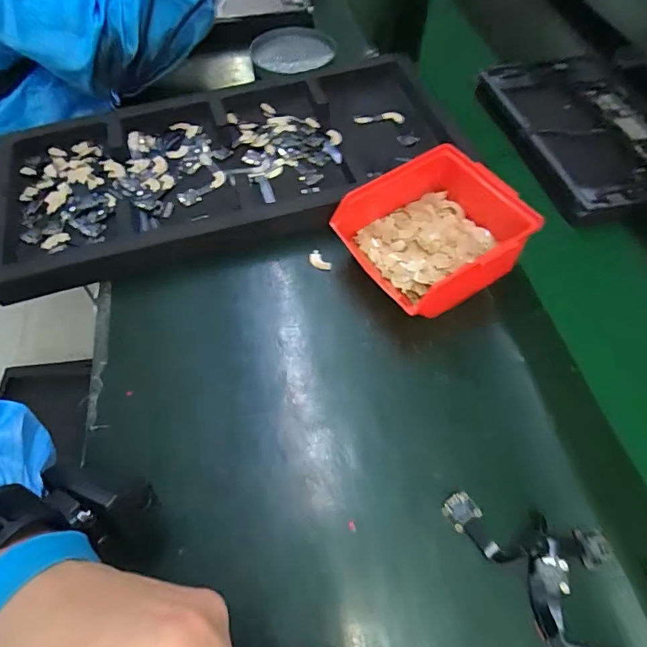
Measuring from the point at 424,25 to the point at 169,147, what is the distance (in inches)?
12.79

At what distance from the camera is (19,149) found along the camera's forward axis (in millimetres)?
480

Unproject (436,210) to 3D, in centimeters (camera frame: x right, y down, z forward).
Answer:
(10.7, -10.8, 42.8)

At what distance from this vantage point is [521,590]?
0.966ft

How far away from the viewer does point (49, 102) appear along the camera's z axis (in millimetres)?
597

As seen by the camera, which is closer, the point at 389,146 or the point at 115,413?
the point at 115,413

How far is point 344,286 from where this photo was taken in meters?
0.42

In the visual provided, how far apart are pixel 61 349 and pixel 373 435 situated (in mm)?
1011

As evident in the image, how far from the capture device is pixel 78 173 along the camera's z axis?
0.47 meters

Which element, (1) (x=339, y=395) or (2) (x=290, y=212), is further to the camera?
(2) (x=290, y=212)

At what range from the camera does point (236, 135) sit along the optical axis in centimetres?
49.7

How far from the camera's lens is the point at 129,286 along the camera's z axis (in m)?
0.42

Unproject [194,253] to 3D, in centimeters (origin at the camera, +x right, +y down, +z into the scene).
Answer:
(-12.1, -6.6, 41.8)

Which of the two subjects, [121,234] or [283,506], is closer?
[283,506]

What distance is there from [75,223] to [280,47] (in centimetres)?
37.3

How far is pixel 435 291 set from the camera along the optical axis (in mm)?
350

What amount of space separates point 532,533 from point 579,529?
0.03 m

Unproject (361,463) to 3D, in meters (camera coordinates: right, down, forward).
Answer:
(0.027, 0.101, 0.334)

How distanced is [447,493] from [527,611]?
77 millimetres

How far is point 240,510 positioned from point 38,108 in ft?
2.01

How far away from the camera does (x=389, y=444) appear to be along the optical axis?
0.34 m

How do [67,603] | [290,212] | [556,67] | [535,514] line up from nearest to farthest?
[67,603] → [535,514] → [290,212] → [556,67]

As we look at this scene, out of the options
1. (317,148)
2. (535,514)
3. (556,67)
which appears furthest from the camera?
(556,67)
